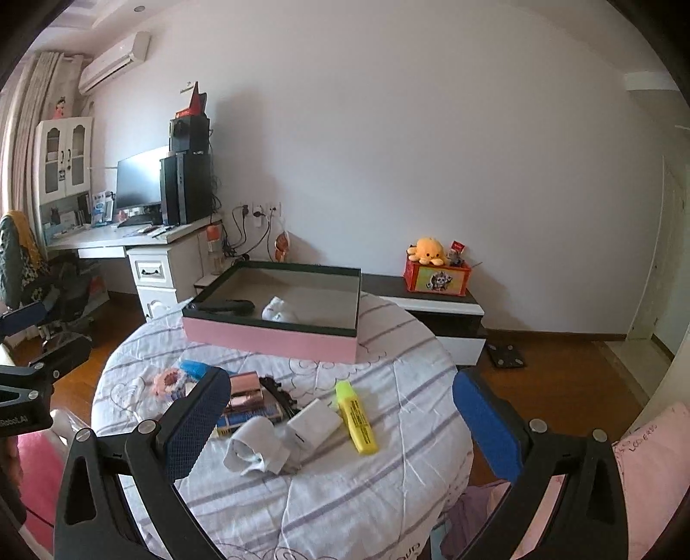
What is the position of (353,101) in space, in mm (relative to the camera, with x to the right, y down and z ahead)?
(76, -1008, 1120)

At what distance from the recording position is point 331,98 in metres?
1.118

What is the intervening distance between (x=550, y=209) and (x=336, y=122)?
4.587ft

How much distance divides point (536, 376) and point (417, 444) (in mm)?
1585

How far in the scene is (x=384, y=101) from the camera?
3.629ft

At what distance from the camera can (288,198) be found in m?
1.369

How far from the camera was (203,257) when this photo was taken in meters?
1.263

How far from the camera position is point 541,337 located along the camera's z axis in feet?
5.238

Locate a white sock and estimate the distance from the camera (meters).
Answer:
[255, 448], 0.199 meters

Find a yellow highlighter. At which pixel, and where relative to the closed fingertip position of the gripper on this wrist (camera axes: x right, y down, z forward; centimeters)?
(356, 418), offset (1.7, 9.6, 13.6)

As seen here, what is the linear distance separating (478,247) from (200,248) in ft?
5.048

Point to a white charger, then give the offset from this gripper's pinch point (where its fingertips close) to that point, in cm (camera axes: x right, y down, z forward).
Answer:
(313,424), offset (-2.7, 9.5, 11.6)

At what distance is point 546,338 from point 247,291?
2130mm

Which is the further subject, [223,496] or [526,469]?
[223,496]

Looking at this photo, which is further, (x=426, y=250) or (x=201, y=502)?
(x=426, y=250)

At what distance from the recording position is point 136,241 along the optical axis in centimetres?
96.2

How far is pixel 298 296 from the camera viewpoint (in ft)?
1.771

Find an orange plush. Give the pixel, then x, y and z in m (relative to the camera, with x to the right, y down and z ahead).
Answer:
(427,250), at (0.431, -0.218, 1.241)

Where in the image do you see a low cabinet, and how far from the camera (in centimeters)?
(436, 310), 116.9 centimeters

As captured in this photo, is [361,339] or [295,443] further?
[361,339]

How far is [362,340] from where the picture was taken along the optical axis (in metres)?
0.421

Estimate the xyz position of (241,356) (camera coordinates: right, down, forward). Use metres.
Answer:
(-0.145, 0.090, 0.369)
